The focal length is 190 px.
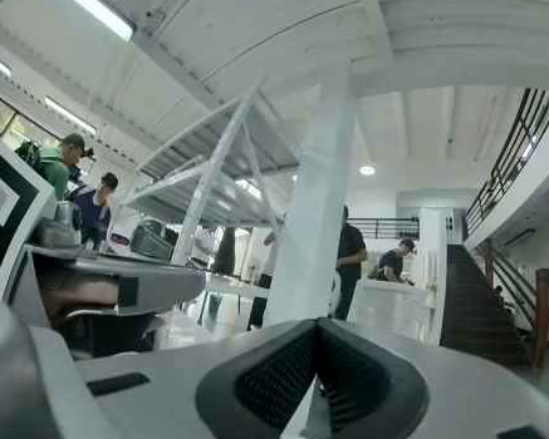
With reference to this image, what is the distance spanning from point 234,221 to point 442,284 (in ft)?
7.93

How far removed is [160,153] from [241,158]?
81.1 centimetres

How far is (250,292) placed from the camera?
33.46 inches

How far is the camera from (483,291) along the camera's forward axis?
1968mm

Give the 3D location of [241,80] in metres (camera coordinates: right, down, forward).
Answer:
(-0.396, -1.441, 1.782)

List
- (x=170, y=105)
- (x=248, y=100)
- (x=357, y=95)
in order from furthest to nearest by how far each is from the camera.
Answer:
(x=170, y=105) > (x=357, y=95) > (x=248, y=100)

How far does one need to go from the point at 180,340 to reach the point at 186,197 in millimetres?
827

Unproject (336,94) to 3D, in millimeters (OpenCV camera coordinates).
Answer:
(388, -871, 1129)

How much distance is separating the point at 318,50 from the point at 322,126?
0.87m

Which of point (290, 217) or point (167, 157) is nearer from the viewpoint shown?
point (290, 217)

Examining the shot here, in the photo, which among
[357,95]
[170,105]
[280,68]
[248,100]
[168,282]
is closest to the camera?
[168,282]

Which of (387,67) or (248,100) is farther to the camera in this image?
(387,67)

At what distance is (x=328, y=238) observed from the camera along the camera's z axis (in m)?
0.88

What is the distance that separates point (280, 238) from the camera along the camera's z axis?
93.2 cm

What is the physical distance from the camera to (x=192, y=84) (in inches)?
73.15

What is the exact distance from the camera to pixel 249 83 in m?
1.79

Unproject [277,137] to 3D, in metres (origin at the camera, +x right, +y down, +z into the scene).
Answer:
(0.003, -0.465, 1.042)

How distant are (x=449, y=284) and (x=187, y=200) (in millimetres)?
2830

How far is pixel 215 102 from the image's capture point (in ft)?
6.86

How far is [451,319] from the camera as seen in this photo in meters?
1.49

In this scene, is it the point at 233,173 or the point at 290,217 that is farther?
the point at 233,173

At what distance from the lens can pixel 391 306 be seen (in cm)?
85.5

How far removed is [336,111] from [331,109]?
0.141ft
